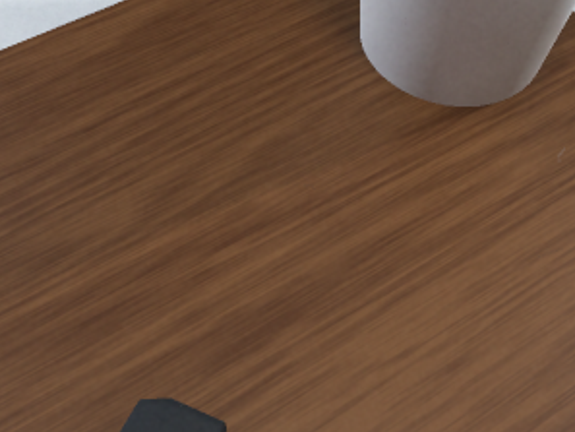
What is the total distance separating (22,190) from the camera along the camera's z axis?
0.266 meters

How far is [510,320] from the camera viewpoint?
0.251 m

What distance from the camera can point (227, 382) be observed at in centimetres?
23.7

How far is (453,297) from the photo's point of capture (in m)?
0.254

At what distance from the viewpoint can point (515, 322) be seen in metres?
0.251
